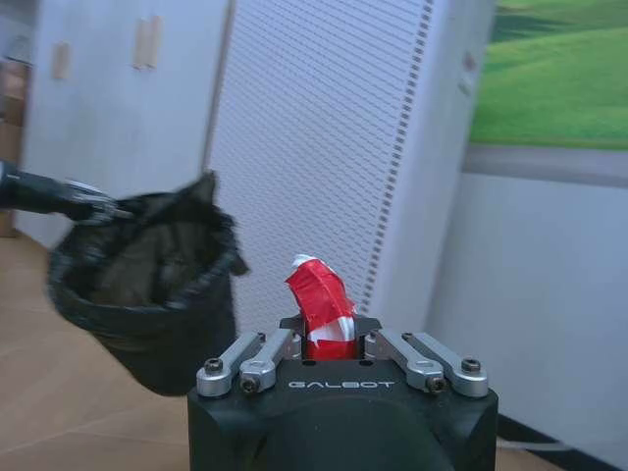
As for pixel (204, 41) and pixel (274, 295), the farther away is pixel (204, 41).
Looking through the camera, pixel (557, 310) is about 954 mm away.
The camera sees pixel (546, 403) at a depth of 961 mm.
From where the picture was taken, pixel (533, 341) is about 986 mm away.
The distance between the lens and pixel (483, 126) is 1080 mm.
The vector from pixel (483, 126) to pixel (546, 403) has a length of 754 mm.
